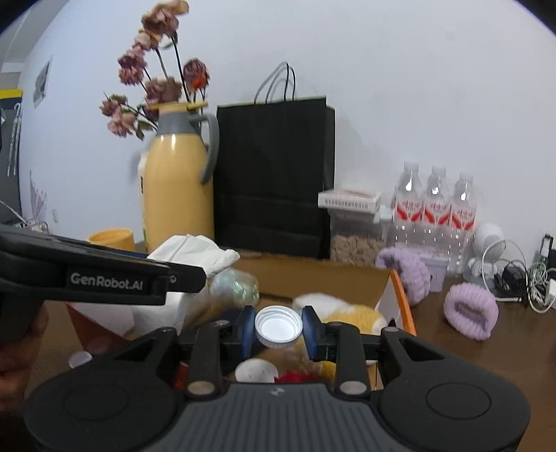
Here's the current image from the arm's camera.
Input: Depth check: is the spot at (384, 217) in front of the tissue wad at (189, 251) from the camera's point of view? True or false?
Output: False.
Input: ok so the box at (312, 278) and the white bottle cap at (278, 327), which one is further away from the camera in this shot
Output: The box.
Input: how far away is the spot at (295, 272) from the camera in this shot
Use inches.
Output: 14.0in.
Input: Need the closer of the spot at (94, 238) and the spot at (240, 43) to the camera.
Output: The spot at (94, 238).
